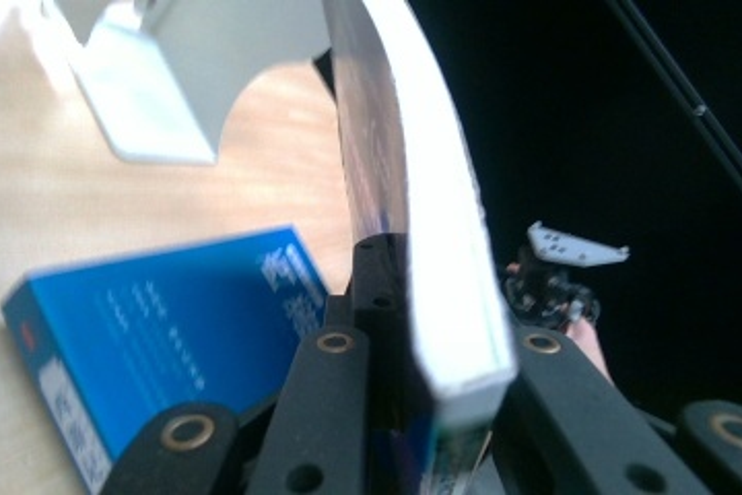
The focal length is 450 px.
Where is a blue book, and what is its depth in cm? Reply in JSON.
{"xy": [155, 331], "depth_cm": 20.1}
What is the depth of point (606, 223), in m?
1.11
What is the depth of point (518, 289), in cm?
38.2
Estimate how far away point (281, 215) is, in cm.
39.7
